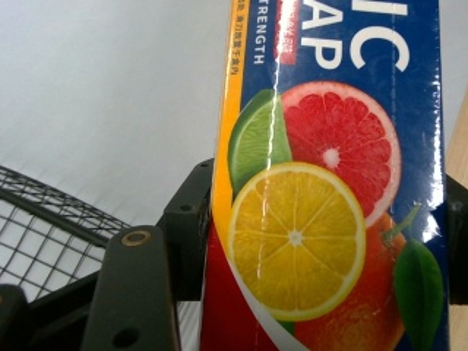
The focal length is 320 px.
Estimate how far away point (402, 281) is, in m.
0.069
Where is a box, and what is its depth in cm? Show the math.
Position in the image: (326, 266)
Edges: (215, 174), (442, 174)
Apparent span = 442 − 215 = 227 px
Physical span ≈ 5.4 cm
Distance = focal length × physical span ÷ apparent span = 320 × 5.4 ÷ 227 = 7.6 cm
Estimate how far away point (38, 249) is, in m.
0.190
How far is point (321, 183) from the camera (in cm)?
7.4
